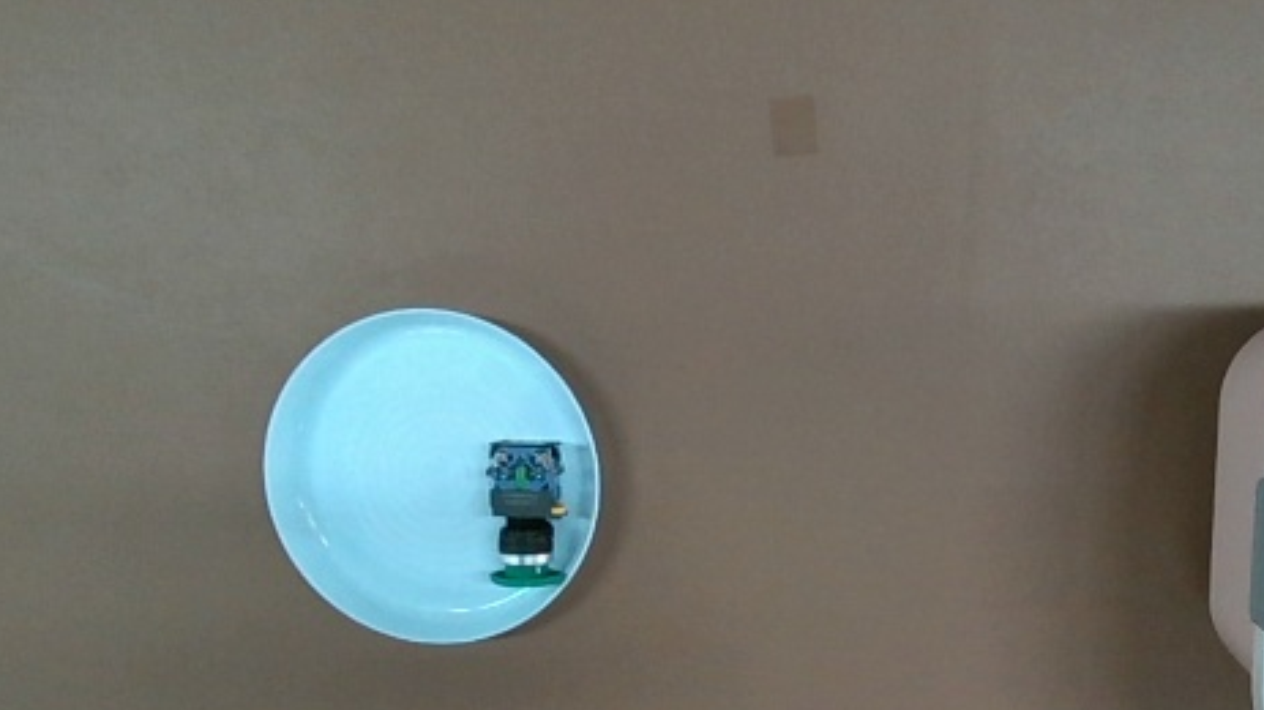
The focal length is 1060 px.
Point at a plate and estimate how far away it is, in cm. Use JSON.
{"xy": [391, 416], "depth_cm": 58.7}
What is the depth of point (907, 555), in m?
0.595
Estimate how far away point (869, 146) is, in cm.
55.5
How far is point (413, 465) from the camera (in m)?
0.592
